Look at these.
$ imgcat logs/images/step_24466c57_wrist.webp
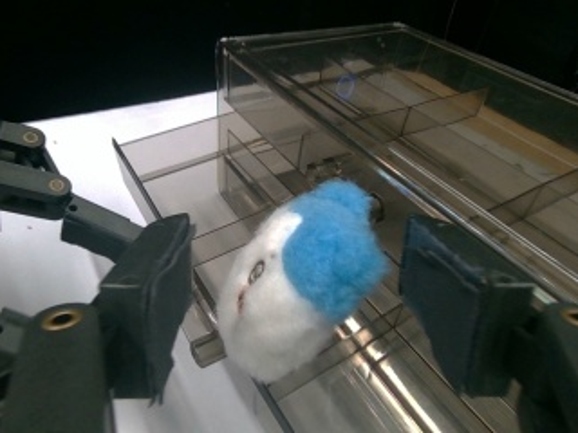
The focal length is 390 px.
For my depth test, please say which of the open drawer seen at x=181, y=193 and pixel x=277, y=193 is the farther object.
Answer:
The open drawer seen at x=181, y=193.
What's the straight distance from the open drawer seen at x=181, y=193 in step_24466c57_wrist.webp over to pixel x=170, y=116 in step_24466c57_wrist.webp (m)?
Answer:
0.117 metres.
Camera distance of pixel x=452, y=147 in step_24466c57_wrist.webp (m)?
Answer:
0.230 metres.
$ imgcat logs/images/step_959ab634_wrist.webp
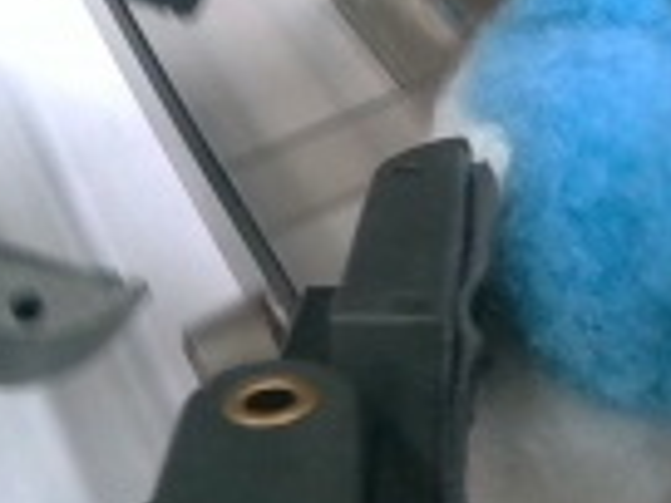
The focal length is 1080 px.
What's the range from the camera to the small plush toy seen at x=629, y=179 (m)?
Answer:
0.085 metres.
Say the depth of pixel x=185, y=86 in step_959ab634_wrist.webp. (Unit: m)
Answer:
0.230 metres.
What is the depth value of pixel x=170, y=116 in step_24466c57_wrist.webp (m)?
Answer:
0.351 metres.
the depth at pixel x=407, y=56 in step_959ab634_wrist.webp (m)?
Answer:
0.217 metres.
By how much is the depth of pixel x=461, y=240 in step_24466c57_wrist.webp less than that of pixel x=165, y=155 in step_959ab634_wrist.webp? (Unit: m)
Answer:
0.138 metres.
